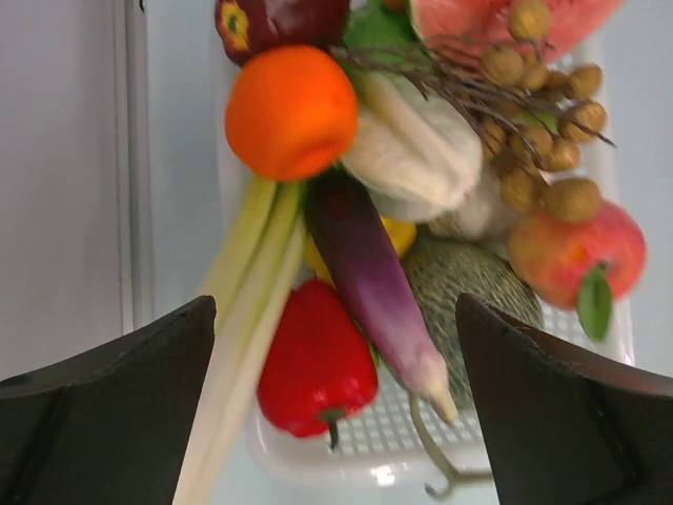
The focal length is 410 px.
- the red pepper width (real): 66 millimetres
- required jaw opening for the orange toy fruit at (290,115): 70 millimetres
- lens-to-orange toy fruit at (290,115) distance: 198 millimetres
